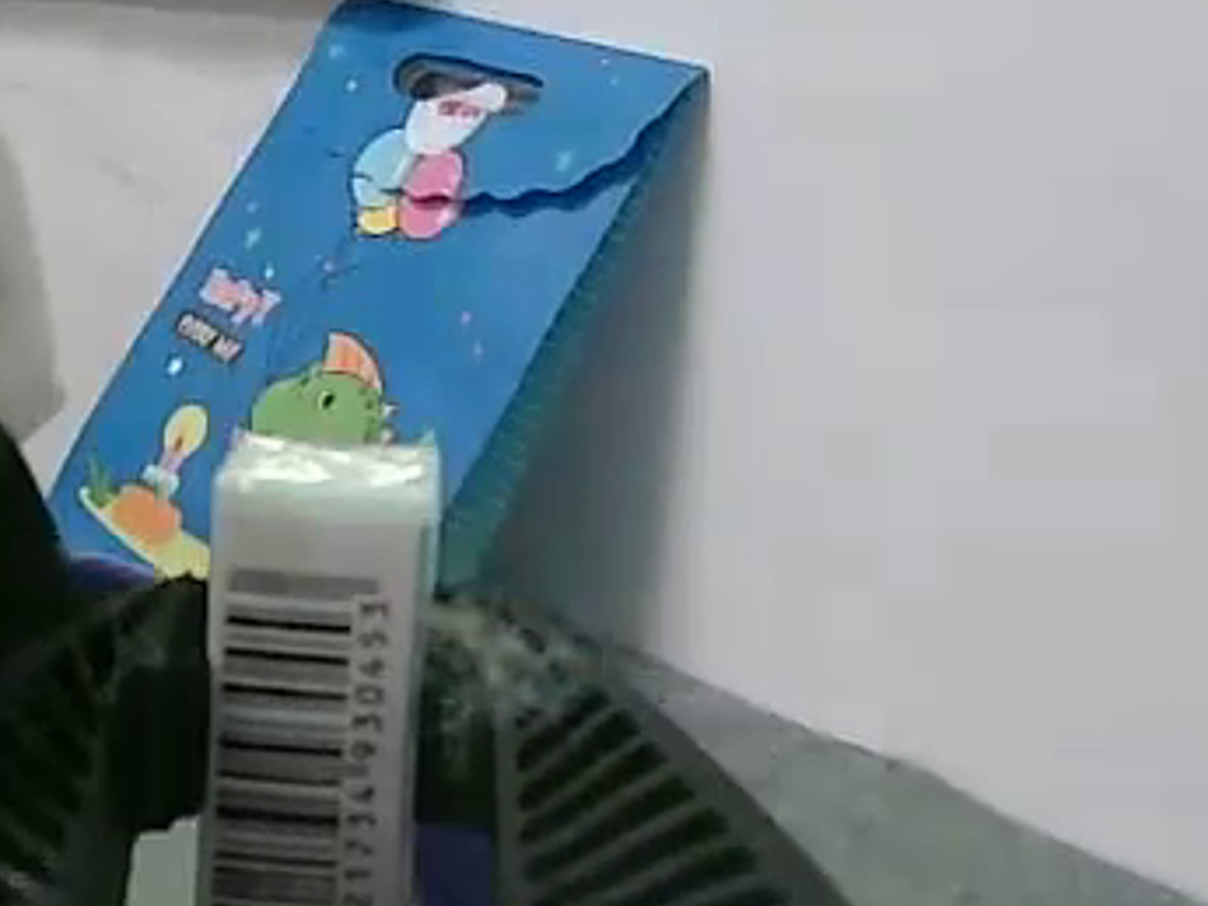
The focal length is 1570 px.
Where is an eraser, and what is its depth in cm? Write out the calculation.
Pixel: (302, 802)
Edges: (208, 791), (410, 805)
Apparent span = √((410 − 208)² + (805 − 791)²) = 202 px
Real span ≈ 1.5 cm
Distance from the camera = focal length × real span / apparent span = 1570 × 1.5 / 202 = 11.7 cm
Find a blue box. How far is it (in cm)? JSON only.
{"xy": [414, 316], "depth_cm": 56.1}
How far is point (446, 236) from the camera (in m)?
0.569
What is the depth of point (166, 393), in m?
0.615
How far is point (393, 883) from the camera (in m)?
0.117
